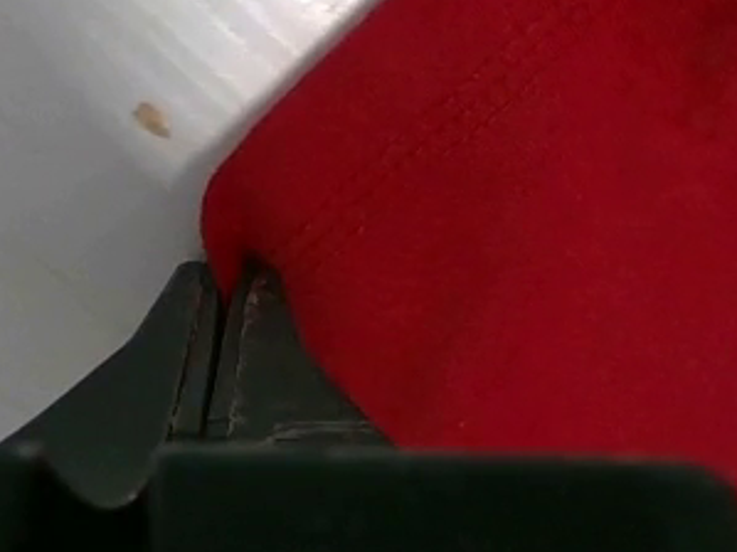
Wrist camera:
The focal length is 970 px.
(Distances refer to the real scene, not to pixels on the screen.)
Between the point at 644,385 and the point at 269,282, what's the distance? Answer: 7.1 cm.
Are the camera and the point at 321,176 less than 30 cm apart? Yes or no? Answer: Yes.
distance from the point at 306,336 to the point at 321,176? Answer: 2.7 cm.
